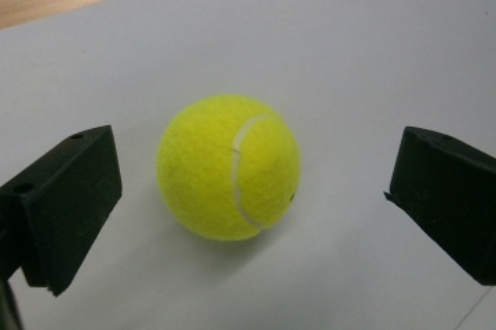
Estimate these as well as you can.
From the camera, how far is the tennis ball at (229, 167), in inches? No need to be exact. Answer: 4 inches from the camera.
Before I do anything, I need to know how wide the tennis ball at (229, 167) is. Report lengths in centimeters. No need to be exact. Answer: I'd say 6 centimeters.
